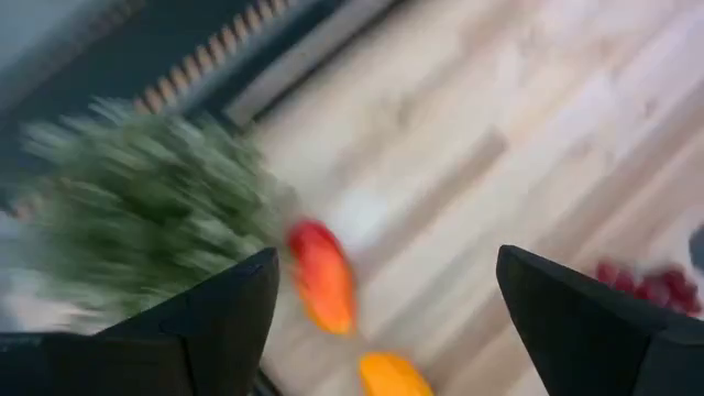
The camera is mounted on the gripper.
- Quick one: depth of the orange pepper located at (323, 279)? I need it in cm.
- The camera is 34.5 cm from the orange pepper located at (323, 279).
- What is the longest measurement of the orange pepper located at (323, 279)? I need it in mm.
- Maybe 120 mm.
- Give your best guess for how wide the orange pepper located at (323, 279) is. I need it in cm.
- roughly 5.5 cm
